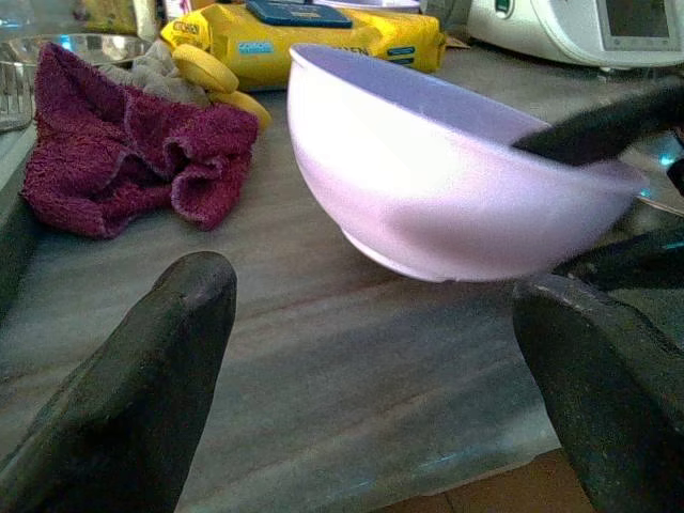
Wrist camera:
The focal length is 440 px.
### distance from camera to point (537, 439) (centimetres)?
Looks like 13.8 centimetres.

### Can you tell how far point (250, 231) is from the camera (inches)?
It's 8.5 inches away.

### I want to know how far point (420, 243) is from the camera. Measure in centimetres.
Roughly 13.8 centimetres from the viewpoint.

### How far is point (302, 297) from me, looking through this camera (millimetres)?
I'd estimate 181 millimetres.

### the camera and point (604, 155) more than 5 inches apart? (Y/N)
Y

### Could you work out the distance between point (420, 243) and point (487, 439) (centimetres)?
Just about 6.5 centimetres.

